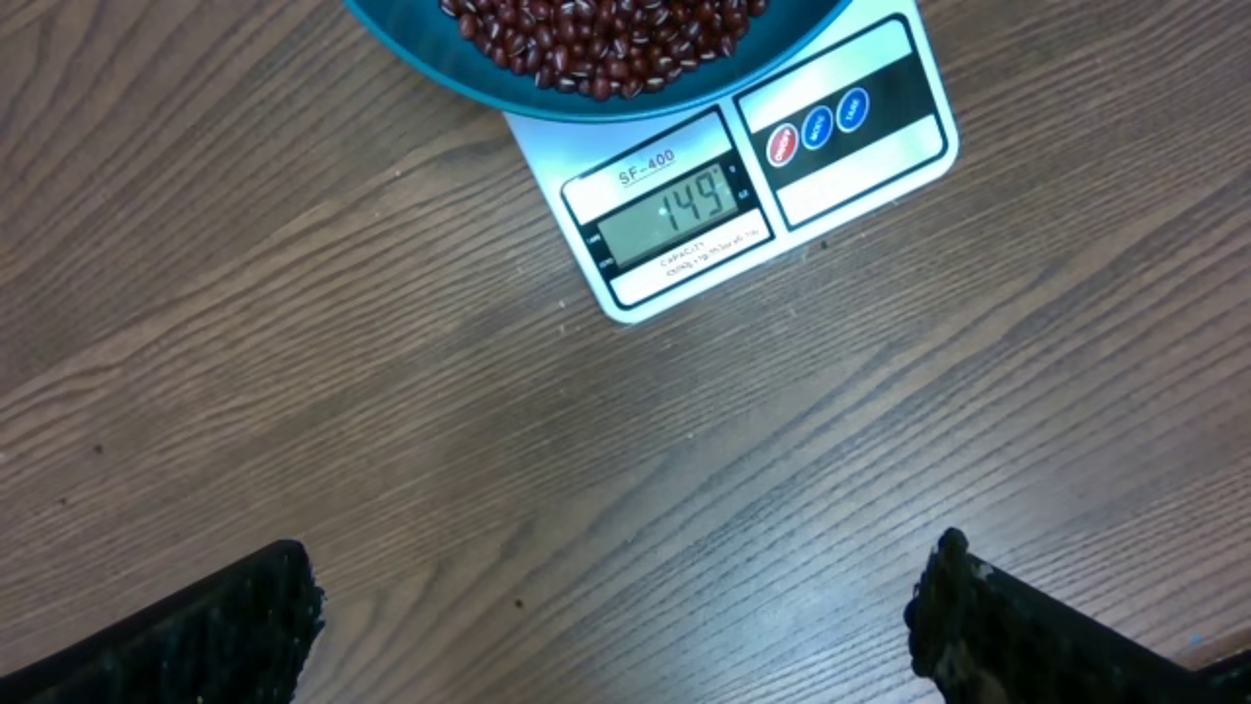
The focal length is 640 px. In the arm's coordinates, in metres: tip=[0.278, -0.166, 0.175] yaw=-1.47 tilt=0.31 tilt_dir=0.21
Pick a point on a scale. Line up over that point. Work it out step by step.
Scale: at (692, 192)
Going straight down, the gripper lands at: (640, 370)
Offset right in the picture ≈ 0.019 m
Offset up in the picture ≈ 0.073 m
Picture right, in the arm's axes = (cos(yaw), sin(yaw)) = (cos(-1.47), sin(-1.47)) = (0.101, -0.995)
Picture up, in the arm's axes = (-sin(yaw), cos(yaw)) = (0.995, 0.101)
Move = offset right * picture right + offset up * picture up = 0.019 * (0.101, -0.995) + 0.073 * (0.995, 0.101) = (0.075, -0.012) m
Goal = tip + move = (0.278, -0.166) + (0.075, -0.012) = (0.353, -0.178) m
Length of the move = sqrt(0.075^2 + (-0.012)^2) = 0.076 m
Lined up before moving (within 0.02 m)? 0.076 >= 0.02, so no
